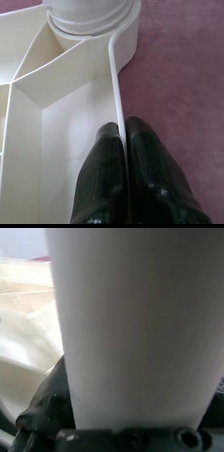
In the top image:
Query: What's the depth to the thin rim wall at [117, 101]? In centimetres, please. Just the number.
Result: 9.6
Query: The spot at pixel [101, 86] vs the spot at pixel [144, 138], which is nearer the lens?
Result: spot at pixel [144, 138]
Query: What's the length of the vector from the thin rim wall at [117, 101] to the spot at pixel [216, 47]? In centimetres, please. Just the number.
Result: 10.5
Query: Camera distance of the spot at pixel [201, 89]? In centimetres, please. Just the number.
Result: 13.6
